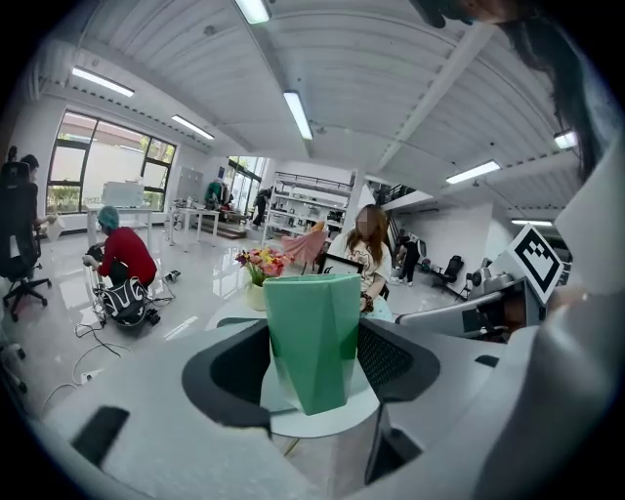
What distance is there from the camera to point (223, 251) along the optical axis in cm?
274.2

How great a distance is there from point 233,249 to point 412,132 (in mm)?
3976

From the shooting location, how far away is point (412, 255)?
3.544 meters

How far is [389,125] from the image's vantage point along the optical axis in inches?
73.82

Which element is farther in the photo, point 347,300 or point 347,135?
point 347,135

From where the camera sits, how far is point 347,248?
1.036 meters

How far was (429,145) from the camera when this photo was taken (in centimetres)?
193.6

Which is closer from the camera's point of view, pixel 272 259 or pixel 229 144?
pixel 272 259

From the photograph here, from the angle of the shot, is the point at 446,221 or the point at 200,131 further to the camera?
the point at 446,221

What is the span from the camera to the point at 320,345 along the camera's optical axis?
0.212 feet

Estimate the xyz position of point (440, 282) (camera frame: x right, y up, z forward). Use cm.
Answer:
(400.4, -104.8, 372.0)

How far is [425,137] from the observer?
176.9 centimetres

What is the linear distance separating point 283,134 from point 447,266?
5.960m

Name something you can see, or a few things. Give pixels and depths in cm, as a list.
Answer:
- cup [313,342]: 6.5 cm

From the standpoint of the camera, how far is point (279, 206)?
144.25 inches

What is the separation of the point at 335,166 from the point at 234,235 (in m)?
3.321

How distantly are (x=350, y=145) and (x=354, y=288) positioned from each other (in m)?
3.760

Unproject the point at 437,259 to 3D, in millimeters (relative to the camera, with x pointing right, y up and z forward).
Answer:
(4406, -354, 4346)
